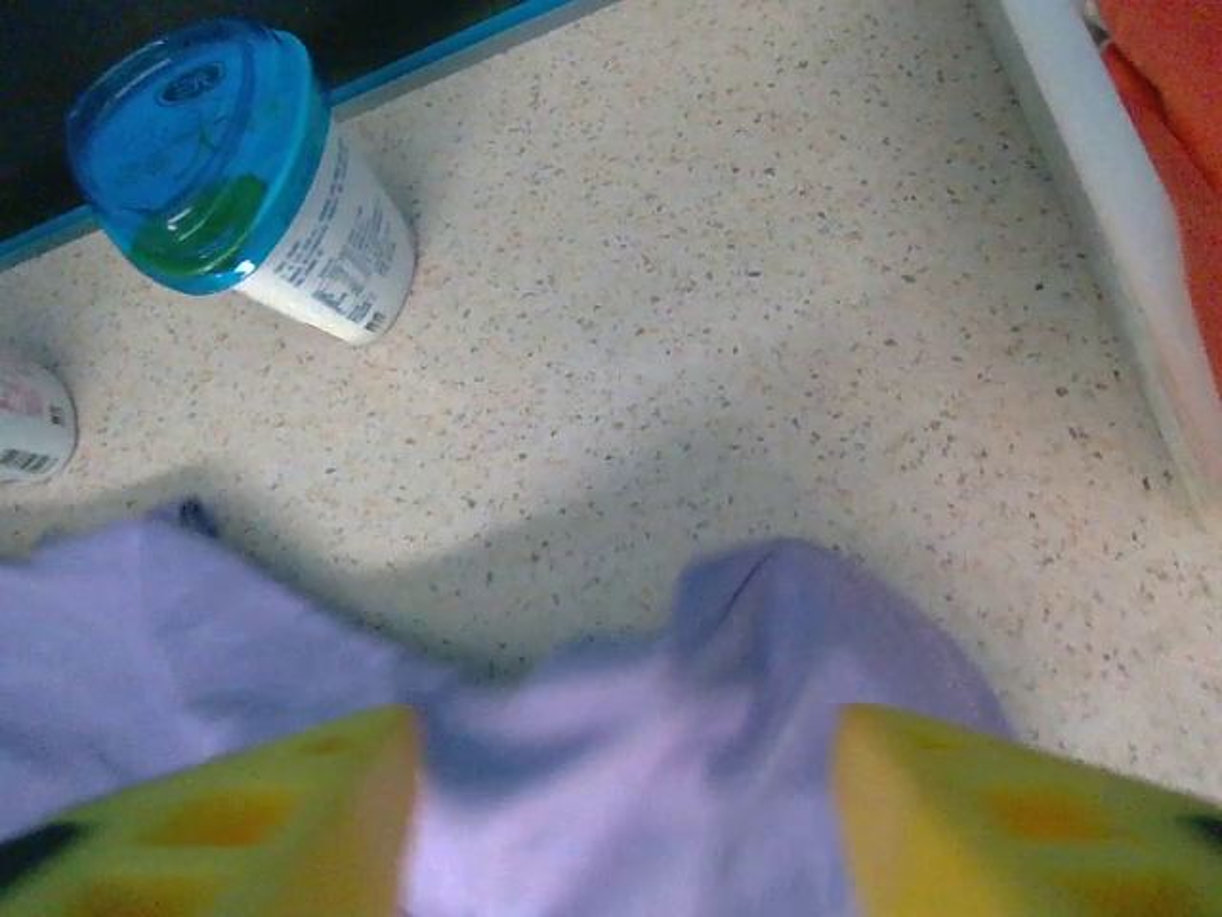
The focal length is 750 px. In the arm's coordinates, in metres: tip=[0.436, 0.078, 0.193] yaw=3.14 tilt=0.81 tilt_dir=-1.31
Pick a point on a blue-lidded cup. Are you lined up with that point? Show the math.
Blue-lidded cup: at (239, 184)
Spot straight below the gripper: (751, 721)
Offset right in the image ~ -0.146 m
Offset up in the image ~ 0.168 m
Image right, in the arm's axes = (cos(yaw), sin(yaw)) = (cos(3.14), sin(3.14)) = (-1.000, 0.002)
Image up, in the arm's axes = (-sin(yaw), cos(yaw)) = (-0.002, -1.000)
Move = offset right * image right + offset up * image up = -0.146 * (-1.000, 0.002) + 0.168 * (-0.002, -1.000) = (0.146, -0.168) m
New position = tip + move = (0.436, 0.078) + (0.146, -0.168) = (0.582, -0.090) m
Distance to move = sqrt(0.146**2 + (-0.168)**2) = 0.223 m
Lined up (within 0.02 m)? 0.223 >= 0.02, so no
